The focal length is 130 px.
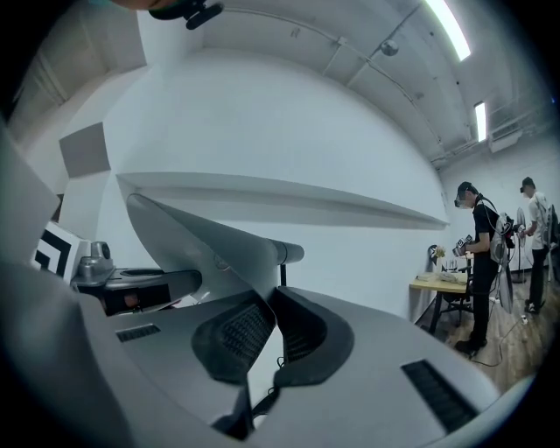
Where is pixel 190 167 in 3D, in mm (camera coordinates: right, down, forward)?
(-326, -201, 415)

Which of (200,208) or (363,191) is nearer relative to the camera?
(200,208)

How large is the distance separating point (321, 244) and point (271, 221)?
0.994 ft

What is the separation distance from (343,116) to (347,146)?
35.6 cm

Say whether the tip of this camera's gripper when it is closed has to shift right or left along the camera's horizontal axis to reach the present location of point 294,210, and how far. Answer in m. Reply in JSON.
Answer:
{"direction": "right", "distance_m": 0.088}

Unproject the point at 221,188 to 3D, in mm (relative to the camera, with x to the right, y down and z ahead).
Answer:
(-266, -156, 580)

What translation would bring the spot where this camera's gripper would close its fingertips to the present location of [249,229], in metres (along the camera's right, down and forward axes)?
(-0.127, -0.018, 0.494)

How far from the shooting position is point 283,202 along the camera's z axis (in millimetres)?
677

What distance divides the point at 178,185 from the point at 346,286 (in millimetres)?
1046

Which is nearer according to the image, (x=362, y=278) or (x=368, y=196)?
(x=368, y=196)

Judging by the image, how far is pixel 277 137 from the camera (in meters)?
0.558

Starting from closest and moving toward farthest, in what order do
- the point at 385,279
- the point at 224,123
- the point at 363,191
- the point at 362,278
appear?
the point at 224,123
the point at 363,191
the point at 362,278
the point at 385,279

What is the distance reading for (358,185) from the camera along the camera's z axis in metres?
0.667

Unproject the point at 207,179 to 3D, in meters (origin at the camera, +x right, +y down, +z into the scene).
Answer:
(-0.289, -0.172, 0.489)

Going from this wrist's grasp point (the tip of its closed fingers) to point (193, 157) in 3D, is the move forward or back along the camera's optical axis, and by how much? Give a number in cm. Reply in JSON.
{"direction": "forward", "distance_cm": 31.8}

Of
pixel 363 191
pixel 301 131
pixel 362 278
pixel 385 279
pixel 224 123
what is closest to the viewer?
pixel 224 123

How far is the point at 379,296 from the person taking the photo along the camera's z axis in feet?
2.572

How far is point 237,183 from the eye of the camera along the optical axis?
1.757 ft

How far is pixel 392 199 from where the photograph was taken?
78.2 cm

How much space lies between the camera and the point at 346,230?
77.4 centimetres

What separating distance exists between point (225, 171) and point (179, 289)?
44.8 centimetres

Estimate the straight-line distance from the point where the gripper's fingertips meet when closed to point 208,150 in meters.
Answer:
0.549

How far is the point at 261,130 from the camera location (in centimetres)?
53.9

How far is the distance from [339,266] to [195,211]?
809mm

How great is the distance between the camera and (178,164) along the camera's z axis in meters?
0.402

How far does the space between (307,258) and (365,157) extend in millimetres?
776

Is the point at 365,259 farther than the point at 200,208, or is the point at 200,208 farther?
the point at 365,259
